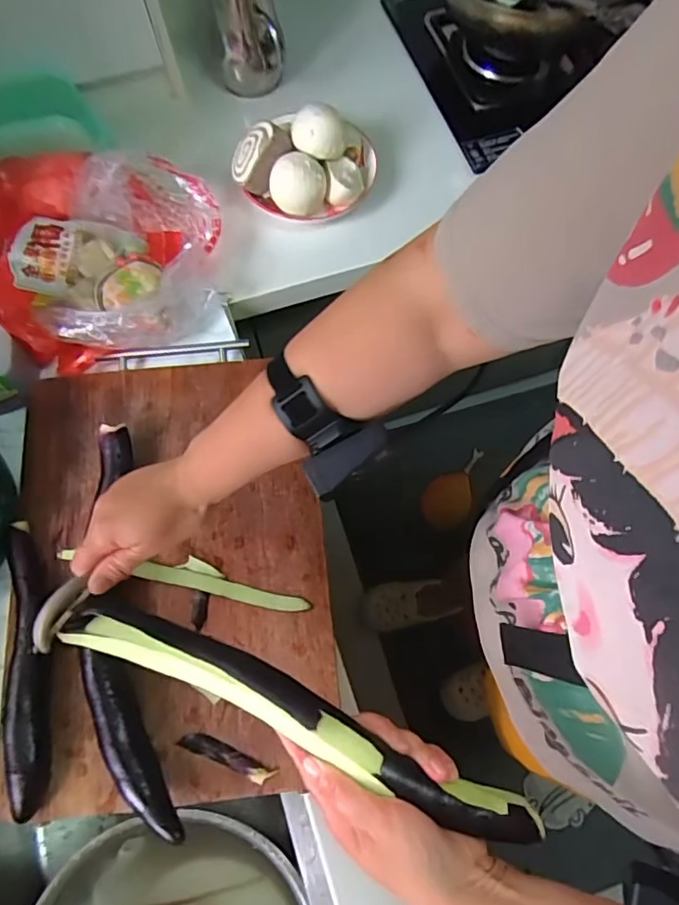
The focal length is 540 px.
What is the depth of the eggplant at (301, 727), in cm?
39.0
